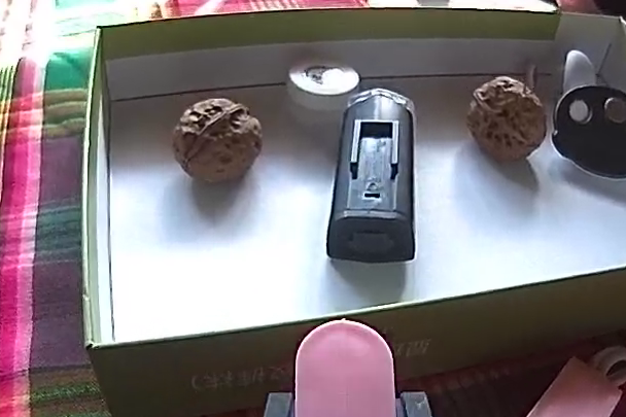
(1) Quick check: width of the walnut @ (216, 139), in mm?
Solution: 30 mm, roughly.
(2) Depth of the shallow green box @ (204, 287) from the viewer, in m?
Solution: I'd estimate 0.18 m.
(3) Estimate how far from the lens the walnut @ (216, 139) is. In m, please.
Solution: It's 0.20 m away.
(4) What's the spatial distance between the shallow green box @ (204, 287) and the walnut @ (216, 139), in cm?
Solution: Looks like 5 cm.
